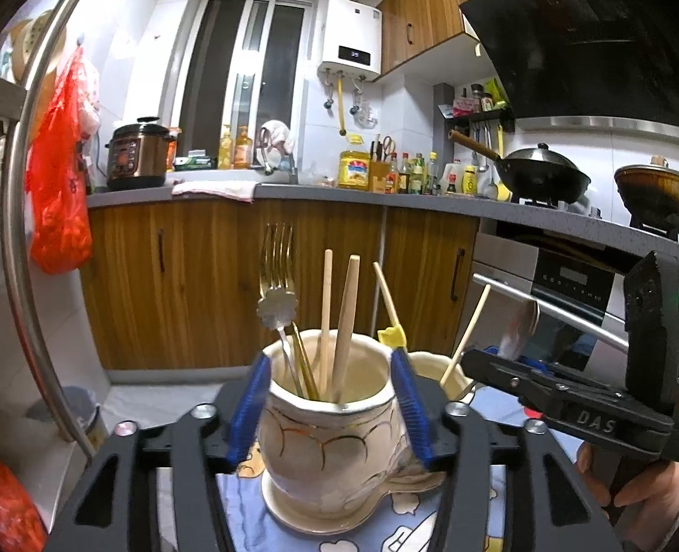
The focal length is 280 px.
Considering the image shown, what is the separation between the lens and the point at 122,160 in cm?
72.4

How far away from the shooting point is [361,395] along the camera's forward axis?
178mm

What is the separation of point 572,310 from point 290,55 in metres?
1.956

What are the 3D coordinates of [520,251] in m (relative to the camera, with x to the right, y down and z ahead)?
(0.414, -0.059, 0.543)

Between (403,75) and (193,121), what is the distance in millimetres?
1226

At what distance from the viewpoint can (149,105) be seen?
94.9cm

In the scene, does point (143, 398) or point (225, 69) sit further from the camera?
point (225, 69)

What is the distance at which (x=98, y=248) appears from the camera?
28.11 inches

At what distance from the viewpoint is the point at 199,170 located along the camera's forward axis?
1274 millimetres

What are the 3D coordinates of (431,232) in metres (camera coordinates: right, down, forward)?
(0.289, -0.139, 0.842)

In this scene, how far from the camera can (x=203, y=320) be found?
3.091 feet

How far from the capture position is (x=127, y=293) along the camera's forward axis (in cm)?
79.8

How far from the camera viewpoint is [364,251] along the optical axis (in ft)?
3.642

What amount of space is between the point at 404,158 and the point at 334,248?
637 millimetres

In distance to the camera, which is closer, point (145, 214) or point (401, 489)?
point (401, 489)

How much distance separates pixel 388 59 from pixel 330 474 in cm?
175.0

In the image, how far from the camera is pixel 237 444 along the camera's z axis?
67 mm

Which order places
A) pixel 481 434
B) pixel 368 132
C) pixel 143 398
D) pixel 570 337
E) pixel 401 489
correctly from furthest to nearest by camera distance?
pixel 368 132 → pixel 143 398 → pixel 570 337 → pixel 401 489 → pixel 481 434

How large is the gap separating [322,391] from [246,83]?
1800 millimetres

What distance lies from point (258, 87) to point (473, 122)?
1.249 m

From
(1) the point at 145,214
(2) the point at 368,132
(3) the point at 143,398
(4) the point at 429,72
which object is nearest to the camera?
(1) the point at 145,214

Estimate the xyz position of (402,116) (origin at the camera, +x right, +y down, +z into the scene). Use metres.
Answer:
(0.350, -0.879, 1.333)

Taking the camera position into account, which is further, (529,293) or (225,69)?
(225,69)
